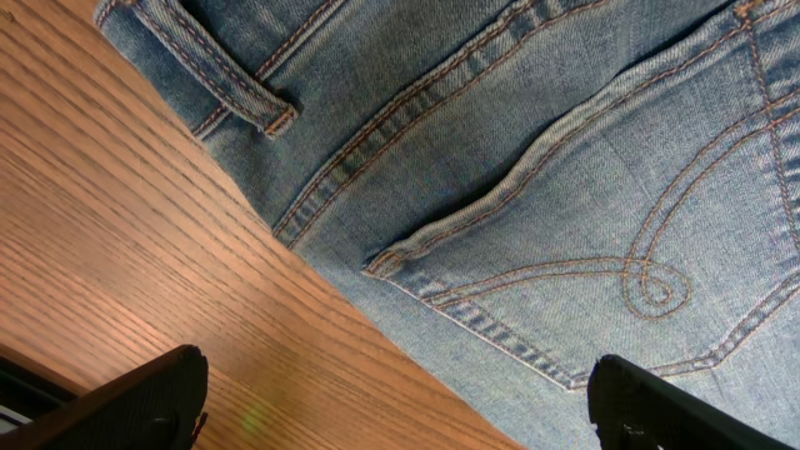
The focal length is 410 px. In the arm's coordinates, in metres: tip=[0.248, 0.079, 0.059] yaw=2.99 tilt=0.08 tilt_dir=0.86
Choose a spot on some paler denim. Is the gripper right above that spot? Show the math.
Paler denim: at (518, 161)
Where the gripper would land: (406, 239)
Error right in the image ≈ 0.036 m
Error up in the image ≈ 0.030 m
Image right, in the arm's axes = (cos(yaw), sin(yaw)) = (cos(2.99), sin(2.99)) = (-0.989, 0.151)
Image up, in the arm's axes = (-sin(yaw), cos(yaw)) = (-0.151, -0.989)
Move = error right · image right + error up · image up = 0.036 · (-0.989, 0.151) + 0.030 · (-0.151, -0.989) = (-0.040, -0.024) m
New position = tip + move = (0.248, 0.079) + (-0.040, -0.024) = (0.208, 0.055) m
Distance to move = √((-0.040)² + (-0.024)²) = 0.047 m
Lined up (within 0.02 m)? 0.047 ≥ 0.02, so no
